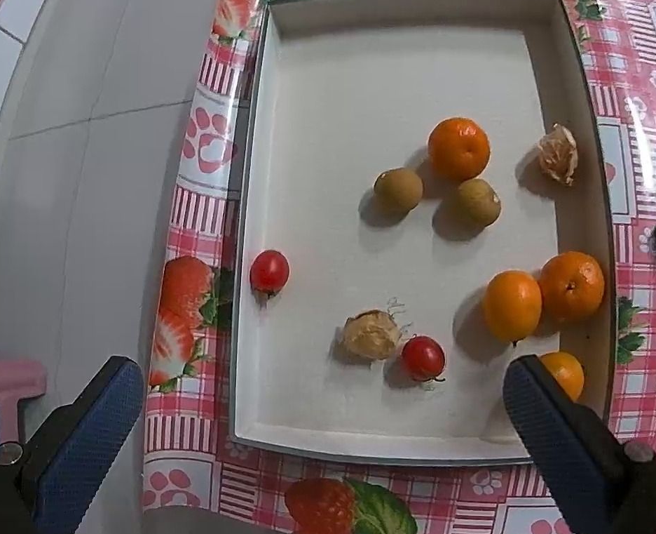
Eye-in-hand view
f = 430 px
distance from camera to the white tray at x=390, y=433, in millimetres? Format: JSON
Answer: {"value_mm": 236}
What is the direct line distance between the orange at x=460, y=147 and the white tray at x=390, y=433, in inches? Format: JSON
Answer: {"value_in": 6.5}
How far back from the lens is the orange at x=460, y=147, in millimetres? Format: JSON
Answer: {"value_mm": 219}
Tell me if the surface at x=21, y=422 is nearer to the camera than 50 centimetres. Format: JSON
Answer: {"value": false}
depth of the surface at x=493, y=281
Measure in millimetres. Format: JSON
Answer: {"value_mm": 215}
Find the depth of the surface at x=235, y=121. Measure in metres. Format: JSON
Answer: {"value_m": 0.280}
